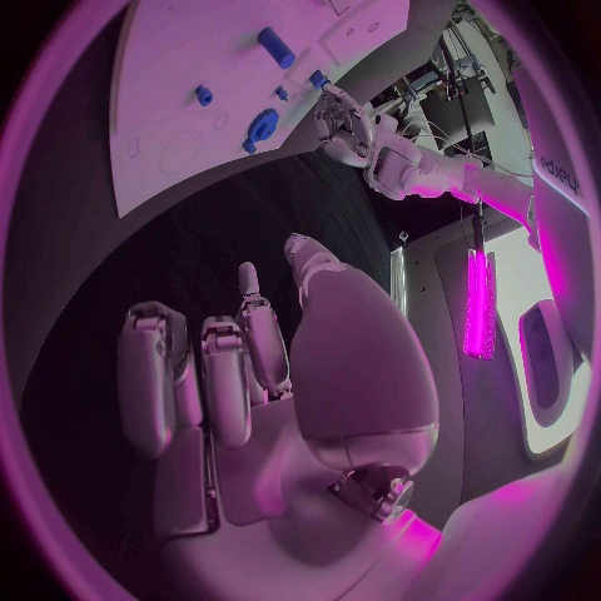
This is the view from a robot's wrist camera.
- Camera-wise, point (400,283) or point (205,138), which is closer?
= point (205,138)
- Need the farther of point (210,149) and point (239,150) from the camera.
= point (239,150)
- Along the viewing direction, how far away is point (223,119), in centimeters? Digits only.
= 16.6
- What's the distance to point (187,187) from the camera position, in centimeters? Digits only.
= 24.5
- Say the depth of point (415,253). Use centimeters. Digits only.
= 252.6
